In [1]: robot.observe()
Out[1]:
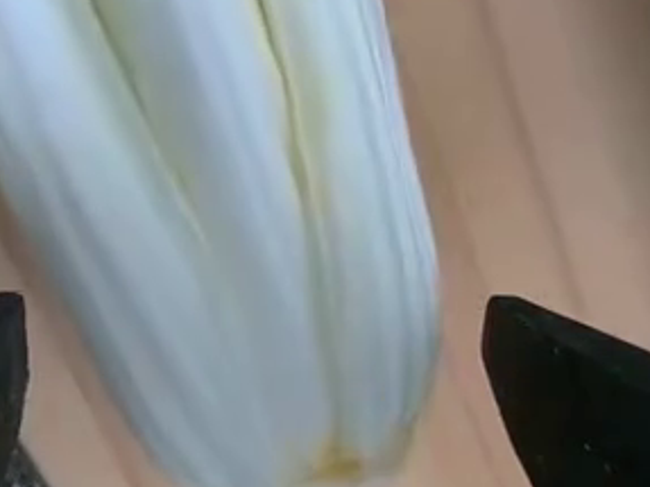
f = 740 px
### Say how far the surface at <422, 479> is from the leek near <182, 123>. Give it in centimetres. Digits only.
11.0

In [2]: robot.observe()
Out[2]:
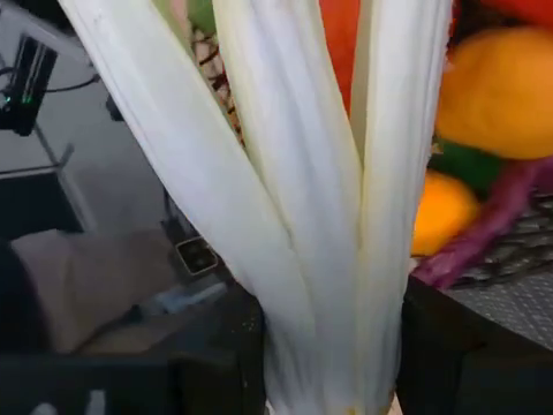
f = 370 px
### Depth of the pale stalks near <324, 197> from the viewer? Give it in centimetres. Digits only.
7.7

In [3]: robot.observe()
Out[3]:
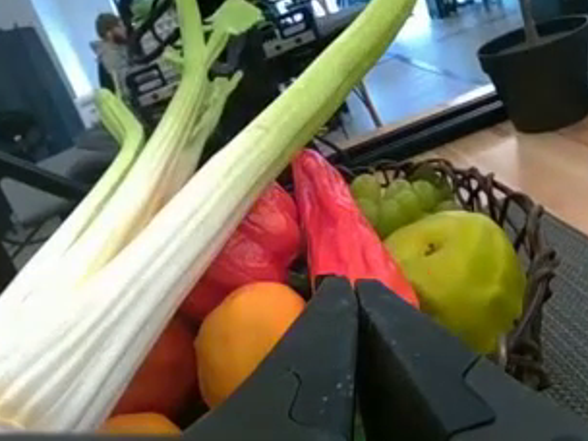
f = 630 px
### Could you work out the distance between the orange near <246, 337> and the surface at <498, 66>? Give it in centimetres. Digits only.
54.9

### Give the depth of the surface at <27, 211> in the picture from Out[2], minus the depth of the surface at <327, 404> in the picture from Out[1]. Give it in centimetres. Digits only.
205.9

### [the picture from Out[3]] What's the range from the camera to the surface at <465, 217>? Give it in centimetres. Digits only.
28.7

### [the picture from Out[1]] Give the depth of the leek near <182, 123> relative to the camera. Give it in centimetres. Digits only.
9.3

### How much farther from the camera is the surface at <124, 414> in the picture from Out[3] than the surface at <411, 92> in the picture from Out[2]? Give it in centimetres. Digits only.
18.2

